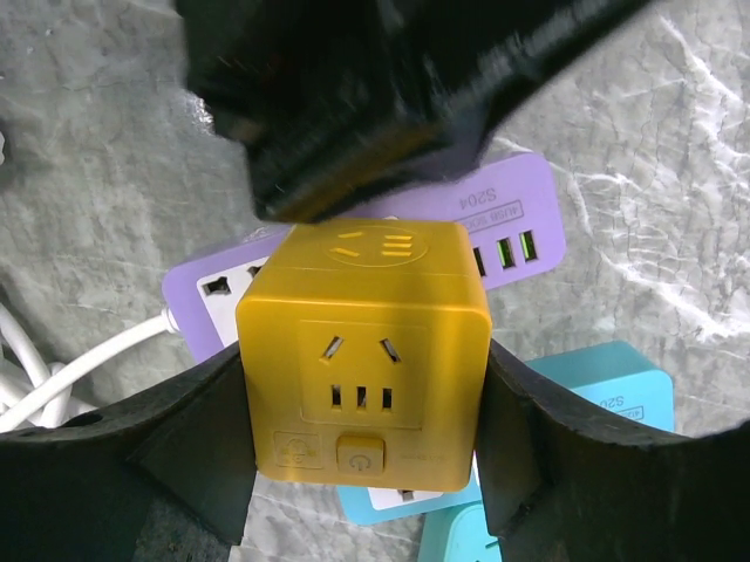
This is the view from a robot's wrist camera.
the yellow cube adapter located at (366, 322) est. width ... 6 centimetres.
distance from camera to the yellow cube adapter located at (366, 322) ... 10 centimetres.
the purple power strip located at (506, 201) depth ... 18 centimetres.
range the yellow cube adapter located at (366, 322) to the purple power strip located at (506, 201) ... 10 centimetres.
